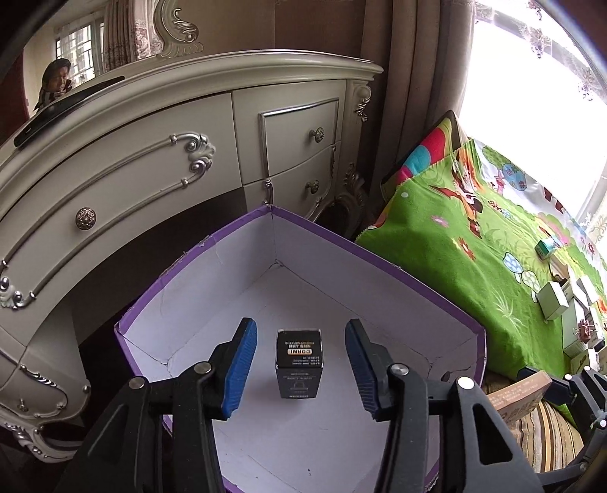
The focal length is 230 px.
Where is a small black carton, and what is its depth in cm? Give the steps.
Pixel: (299, 364)
Edge pixels: (275, 365), (323, 364)
Apparent size = sqrt((323 - 275)**2 + (365 - 364)**2) = 48 px
Actual size ~ 3.2 cm
Distance from the camera = focal length * actual size / apparent size = 230 * 3.2 / 48 = 15.3 cm
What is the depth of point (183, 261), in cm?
23.3
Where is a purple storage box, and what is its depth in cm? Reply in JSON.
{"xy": [341, 259], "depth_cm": 27.0}
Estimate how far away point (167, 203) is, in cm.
27.2
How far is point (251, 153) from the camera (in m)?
0.309
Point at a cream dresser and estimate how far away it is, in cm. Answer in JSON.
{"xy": [152, 152], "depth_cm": 21.4}
